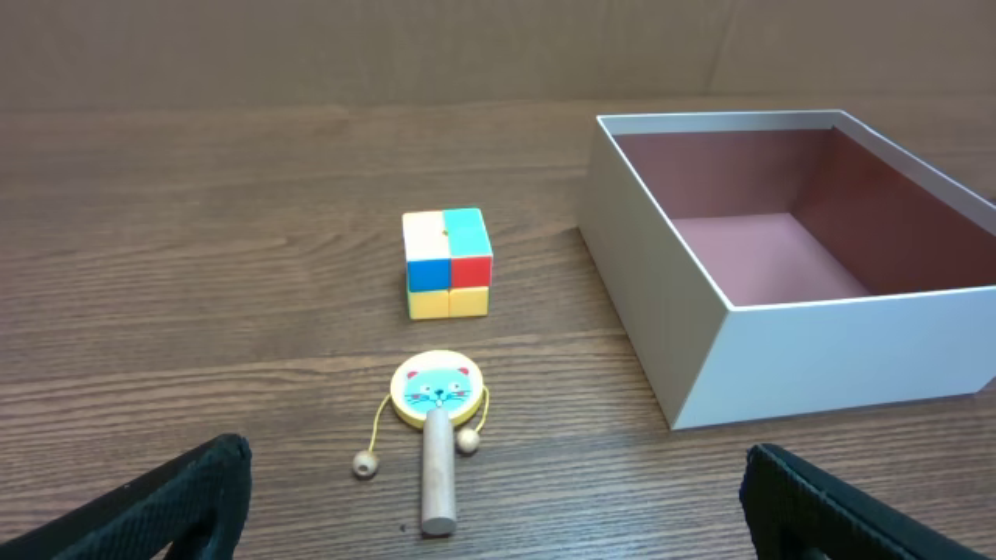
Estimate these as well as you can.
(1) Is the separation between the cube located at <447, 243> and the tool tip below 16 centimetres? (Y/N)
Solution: N
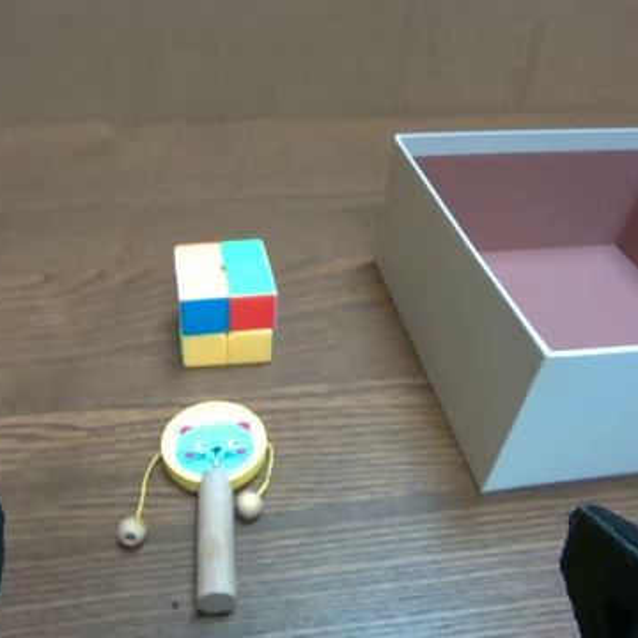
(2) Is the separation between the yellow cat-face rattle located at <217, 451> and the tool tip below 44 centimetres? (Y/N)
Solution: Y
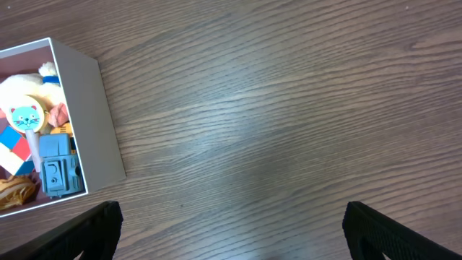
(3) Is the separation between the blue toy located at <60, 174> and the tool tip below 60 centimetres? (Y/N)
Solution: Y
